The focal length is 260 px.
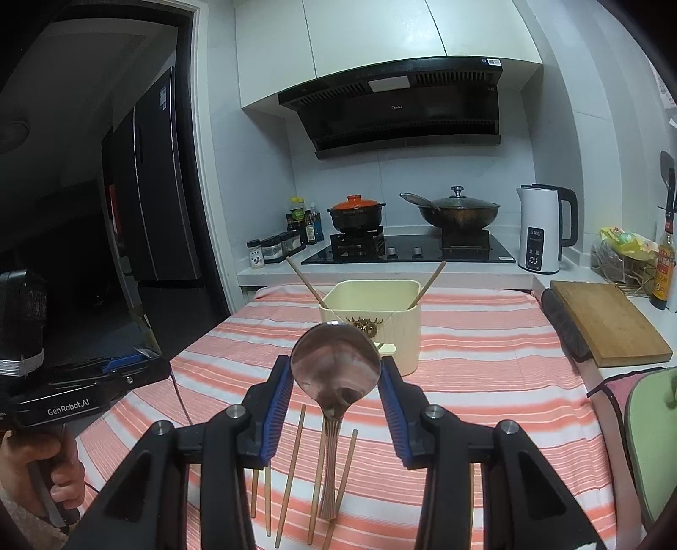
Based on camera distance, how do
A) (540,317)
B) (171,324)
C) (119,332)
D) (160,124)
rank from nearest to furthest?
1. (540,317)
2. (160,124)
3. (171,324)
4. (119,332)

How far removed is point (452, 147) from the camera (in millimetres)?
987

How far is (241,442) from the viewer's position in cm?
6.9

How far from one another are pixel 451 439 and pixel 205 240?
1.003 m

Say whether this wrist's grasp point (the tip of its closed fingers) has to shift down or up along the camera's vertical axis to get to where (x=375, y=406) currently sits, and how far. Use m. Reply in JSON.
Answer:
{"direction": "down", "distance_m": 0.134}

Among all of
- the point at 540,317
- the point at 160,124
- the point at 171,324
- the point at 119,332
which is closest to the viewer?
the point at 540,317

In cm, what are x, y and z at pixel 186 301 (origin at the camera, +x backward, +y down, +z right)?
(-111.3, 4.2, -71.1)

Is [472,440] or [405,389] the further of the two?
[405,389]

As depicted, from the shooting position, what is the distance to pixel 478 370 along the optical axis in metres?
0.374

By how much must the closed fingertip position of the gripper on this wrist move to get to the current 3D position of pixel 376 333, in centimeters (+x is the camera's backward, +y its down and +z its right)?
(-26.6, 2.6, 6.4)

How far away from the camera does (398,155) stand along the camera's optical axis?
1.102m

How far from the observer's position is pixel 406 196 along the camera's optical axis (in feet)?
2.161

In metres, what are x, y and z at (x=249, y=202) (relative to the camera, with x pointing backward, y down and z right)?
(-1.026, -0.385, -0.364)

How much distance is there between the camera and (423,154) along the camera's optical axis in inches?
41.51

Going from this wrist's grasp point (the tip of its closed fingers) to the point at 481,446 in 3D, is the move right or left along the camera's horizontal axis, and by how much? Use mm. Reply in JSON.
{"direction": "right", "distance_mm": 47}

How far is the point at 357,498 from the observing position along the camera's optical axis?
0.733 ft

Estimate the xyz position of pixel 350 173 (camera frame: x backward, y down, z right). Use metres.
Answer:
(-1.229, -0.610, 0.086)

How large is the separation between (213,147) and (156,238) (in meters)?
0.579

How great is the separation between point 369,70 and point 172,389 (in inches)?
44.59

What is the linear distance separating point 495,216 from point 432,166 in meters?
0.450

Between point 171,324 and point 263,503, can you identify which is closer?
point 263,503

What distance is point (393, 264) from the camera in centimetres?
80.8

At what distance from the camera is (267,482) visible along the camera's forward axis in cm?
25.1

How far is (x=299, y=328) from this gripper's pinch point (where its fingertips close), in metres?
0.491

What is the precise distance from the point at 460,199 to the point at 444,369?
0.685 m

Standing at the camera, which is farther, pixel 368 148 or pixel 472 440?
pixel 368 148

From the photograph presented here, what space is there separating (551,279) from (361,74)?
0.918 metres
